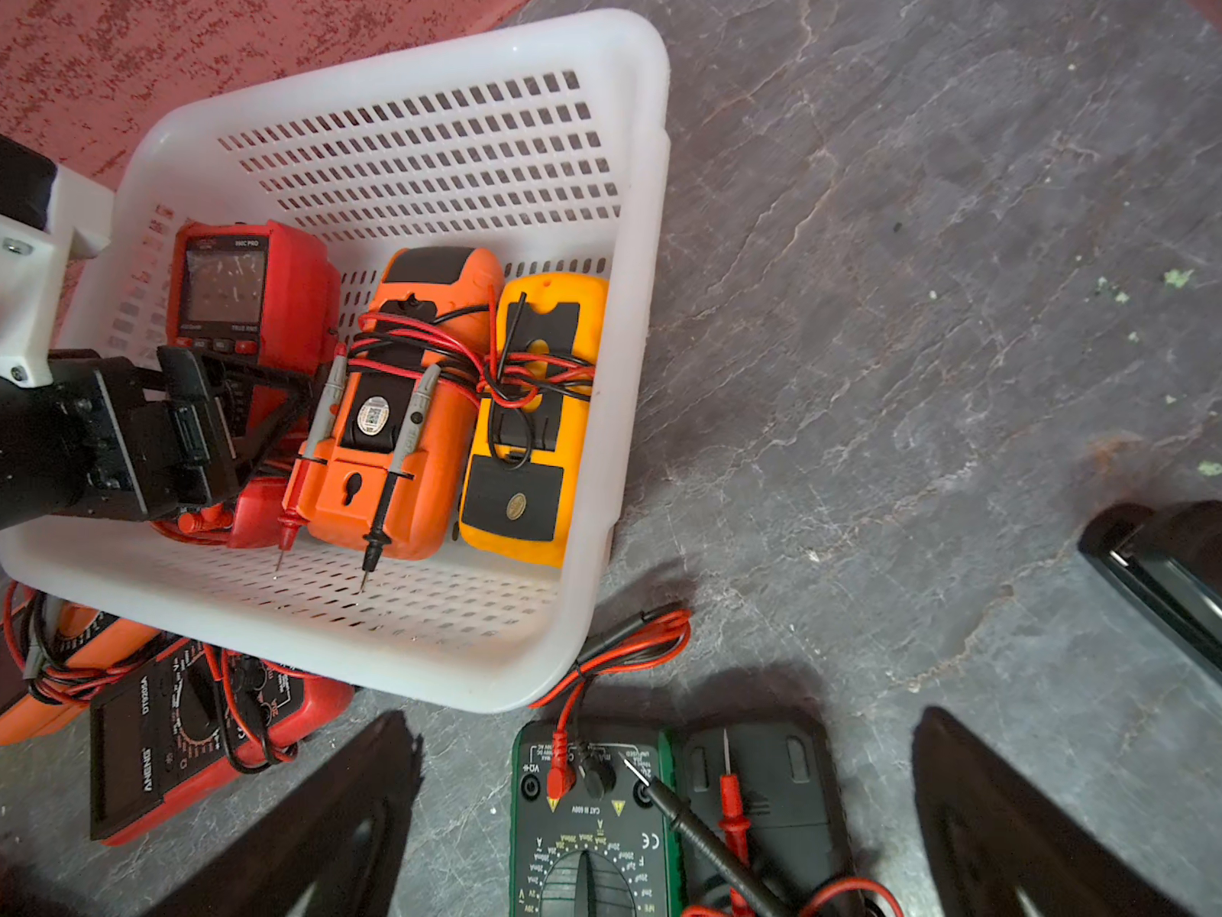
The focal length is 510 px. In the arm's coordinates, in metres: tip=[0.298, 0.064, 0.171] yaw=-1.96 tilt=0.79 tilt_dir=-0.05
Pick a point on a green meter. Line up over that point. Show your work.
Green meter: at (588, 801)
Going straight down, the gripper lands at: (769, 660)
Gap right in the image ≈ -0.081 m
Gap up in the image ≈ -0.057 m
Image right, in the arm's axes = (cos(yaw), sin(yaw)) = (cos(-1.96), sin(-1.96)) = (-0.379, -0.925)
Image up, in the arm's axes = (-sin(yaw), cos(yaw)) = (0.925, -0.379)
Move = gap right · image right + gap up · image up = -0.081 · (-0.379, -0.925) + (-0.057) · (0.925, -0.379) = (-0.022, 0.097) m
Target = tip + move = (0.298, 0.064) + (-0.022, 0.097) = (0.276, 0.161) m
Distance to move = √((-0.022)² + 0.097²) = 0.099 m
Lined up already (within 0.02 m)? 0.099 ≥ 0.02, so no
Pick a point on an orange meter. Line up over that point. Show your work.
Orange meter: at (415, 477)
Going straight down, the gripper lands at: (769, 660)
Gap right in the image ≈ -0.160 m
Gap up in the image ≈ 0.079 m
Image right, in the arm's axes = (cos(yaw), sin(yaw)) = (cos(-1.96), sin(-1.96)) = (-0.379, -0.925)
Image up, in the arm's axes = (-sin(yaw), cos(yaw)) = (0.925, -0.379)
Move = gap right · image right + gap up · image up = -0.160 · (-0.379, -0.925) + 0.079 · (0.925, -0.379) = (0.134, 0.118) m
Target = tip + move = (0.298, 0.064) + (0.134, 0.118) = (0.432, 0.182) m
Distance to move = √(0.134² + 0.118²) = 0.179 m
Lined up already (within 0.02 m)? 0.179 ≥ 0.02, so no
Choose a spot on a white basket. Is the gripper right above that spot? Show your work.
White basket: at (645, 239)
Going straight down, the gripper lands at: (769, 660)
Gap right in the image ≈ -0.022 m
Gap up in the image ≈ 0.141 m
Image right, in the arm's axes = (cos(yaw), sin(yaw)) = (cos(-1.96), sin(-1.96)) = (-0.379, -0.925)
Image up, in the arm's axes = (-sin(yaw), cos(yaw)) = (0.925, -0.379)
Move = gap right · image right + gap up · image up = -0.022 · (-0.379, -0.925) + 0.141 · (0.925, -0.379) = (0.139, -0.033) m
Target = tip + move = (0.298, 0.064) + (0.139, -0.033) = (0.437, 0.031) m
Distance to move = √(0.139² + (-0.033)²) = 0.143 m
Lined up (within 0.02 m)? 0.143 ≥ 0.02, so no
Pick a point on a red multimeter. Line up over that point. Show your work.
Red multimeter: at (248, 277)
Going straight down, the gripper lands at: (769, 660)
Gap right in the image ≈ -0.264 m
Gap up in the image ≈ 0.186 m
Image right, in the arm's axes = (cos(yaw), sin(yaw)) = (cos(-1.96), sin(-1.96)) = (-0.379, -0.925)
Image up, in the arm's axes = (-sin(yaw), cos(yaw)) = (0.925, -0.379)
Move = gap right · image right + gap up · image up = -0.264 · (-0.379, -0.925) + 0.186 · (0.925, -0.379) = (0.272, 0.174) m
Target = tip + move = (0.298, 0.064) + (0.272, 0.174) = (0.570, 0.238) m
Distance to move = √(0.272² + 0.174²) = 0.323 m
Lined up already (within 0.02 m)? 0.323 ≥ 0.02, so no
